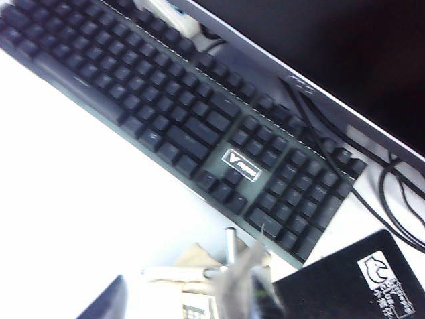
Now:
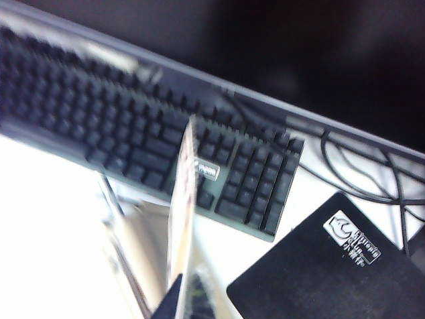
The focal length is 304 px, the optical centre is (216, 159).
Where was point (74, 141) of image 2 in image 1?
[109, 100]
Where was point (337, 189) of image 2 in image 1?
[384, 227]
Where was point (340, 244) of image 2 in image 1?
[372, 288]
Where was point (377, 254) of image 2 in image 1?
[410, 310]
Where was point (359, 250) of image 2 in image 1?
[390, 301]
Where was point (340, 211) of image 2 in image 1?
[380, 252]
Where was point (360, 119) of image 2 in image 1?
out of view
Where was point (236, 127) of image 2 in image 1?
[290, 130]
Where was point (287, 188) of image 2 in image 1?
[332, 214]
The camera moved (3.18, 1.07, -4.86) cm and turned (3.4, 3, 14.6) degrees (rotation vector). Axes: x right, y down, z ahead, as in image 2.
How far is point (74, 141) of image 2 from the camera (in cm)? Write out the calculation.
Match in image 1: (109, 100)
Lens distortion: small
Corrected for the turn = (109, 100) rotated by (-3.4, -3, -14.6) degrees = (82, 148)
Disparity in x = 82 - 74 = 8 px, too small to triangulate
Estimated depth ~ 37.3 cm
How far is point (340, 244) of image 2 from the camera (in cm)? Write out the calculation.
Match in image 1: (372, 288)
Lens distortion: small
Corrected for the turn = (372, 288) rotated by (-3.4, -3, -14.6) degrees = (385, 264)
Disparity in x = 385 - 340 = 45 px
Pixels from centre = 385 - 216 = 169 px
Depth = (focal length * move right - pixels from centre * move ahead) / disparity = (304 * 3.18 - 169 * (-4.86)) / 45 = (966.72 - (-821.34)) / 45 = 1788.06 / 45 = 39.7 cm
